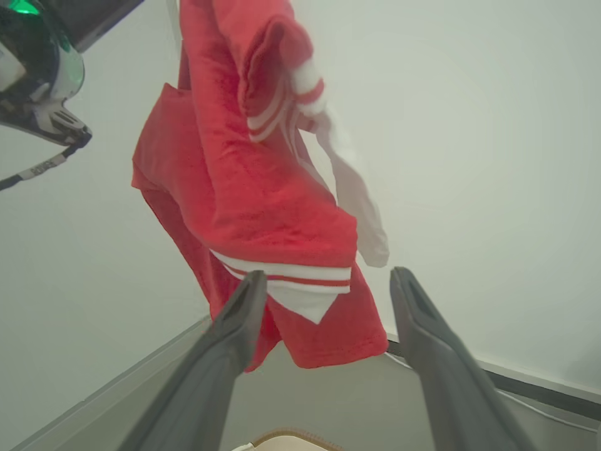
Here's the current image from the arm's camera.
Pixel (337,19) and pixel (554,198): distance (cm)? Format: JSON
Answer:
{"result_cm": 51.2}
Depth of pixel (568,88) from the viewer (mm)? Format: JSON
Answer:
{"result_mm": 433}
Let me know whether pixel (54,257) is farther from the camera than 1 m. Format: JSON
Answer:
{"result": false}
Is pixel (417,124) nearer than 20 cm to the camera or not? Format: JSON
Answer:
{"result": false}
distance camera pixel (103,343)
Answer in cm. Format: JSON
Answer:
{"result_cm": 75.4}
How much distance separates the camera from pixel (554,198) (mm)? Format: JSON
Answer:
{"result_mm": 482}
